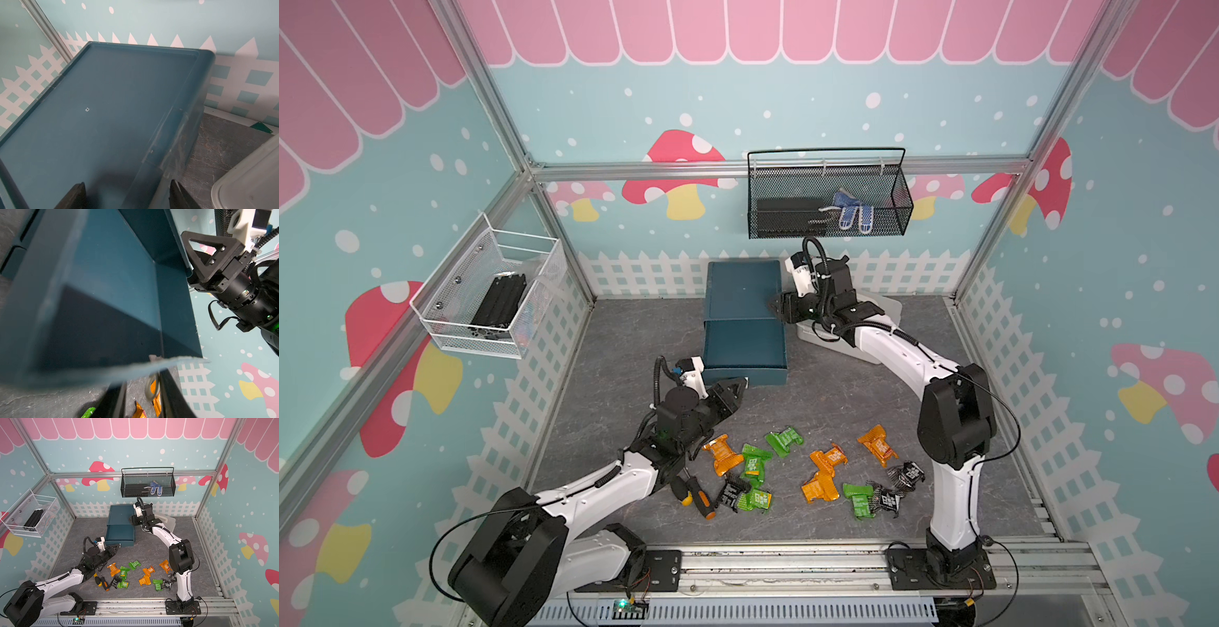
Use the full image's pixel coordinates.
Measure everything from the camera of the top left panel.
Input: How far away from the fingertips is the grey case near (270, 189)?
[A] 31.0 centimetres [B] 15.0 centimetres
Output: B
